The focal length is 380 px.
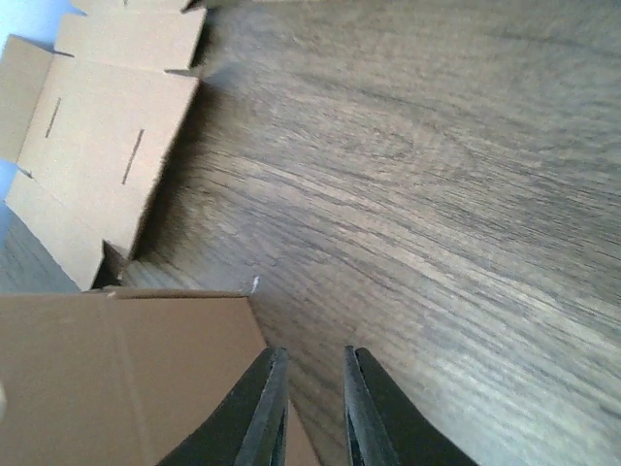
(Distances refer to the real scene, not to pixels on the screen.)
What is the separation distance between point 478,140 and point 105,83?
1.459 ft

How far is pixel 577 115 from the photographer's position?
16.4 cm

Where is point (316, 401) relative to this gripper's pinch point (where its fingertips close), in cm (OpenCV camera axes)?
(0.3, 6.1, 11.9)

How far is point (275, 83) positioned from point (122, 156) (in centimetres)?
20.9

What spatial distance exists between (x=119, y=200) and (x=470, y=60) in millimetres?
338

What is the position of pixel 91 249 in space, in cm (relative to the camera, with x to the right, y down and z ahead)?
(-23.0, 1.7, 39.8)

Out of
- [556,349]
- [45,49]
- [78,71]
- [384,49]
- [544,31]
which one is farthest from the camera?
[45,49]

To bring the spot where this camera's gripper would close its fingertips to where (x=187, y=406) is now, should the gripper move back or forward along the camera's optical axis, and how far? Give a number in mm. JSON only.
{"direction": "forward", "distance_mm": 77}

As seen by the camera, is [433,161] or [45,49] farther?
[45,49]

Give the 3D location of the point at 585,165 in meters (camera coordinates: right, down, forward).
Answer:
(0.117, -0.029, 0.159)

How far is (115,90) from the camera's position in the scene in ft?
1.417

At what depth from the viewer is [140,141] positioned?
38.0 centimetres

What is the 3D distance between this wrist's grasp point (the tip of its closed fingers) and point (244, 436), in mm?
42

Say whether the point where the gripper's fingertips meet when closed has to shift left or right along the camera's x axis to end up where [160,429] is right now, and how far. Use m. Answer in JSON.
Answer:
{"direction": "left", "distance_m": 0.063}

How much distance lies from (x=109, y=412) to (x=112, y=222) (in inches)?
10.97

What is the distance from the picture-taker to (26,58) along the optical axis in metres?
0.555

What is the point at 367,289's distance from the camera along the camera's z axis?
0.683 feet

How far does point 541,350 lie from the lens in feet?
0.513

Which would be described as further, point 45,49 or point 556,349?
point 45,49

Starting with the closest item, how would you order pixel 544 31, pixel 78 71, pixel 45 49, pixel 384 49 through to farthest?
pixel 544 31, pixel 384 49, pixel 78 71, pixel 45 49

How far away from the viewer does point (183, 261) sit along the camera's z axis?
1.005 ft

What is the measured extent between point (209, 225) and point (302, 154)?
9.7 cm

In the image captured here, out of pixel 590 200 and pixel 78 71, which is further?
pixel 78 71

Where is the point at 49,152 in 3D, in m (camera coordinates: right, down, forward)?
(-0.361, -0.111, 0.521)

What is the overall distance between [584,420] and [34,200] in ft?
2.049

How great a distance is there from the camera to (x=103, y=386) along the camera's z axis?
0.501ft

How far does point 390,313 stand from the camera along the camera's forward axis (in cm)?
19.8
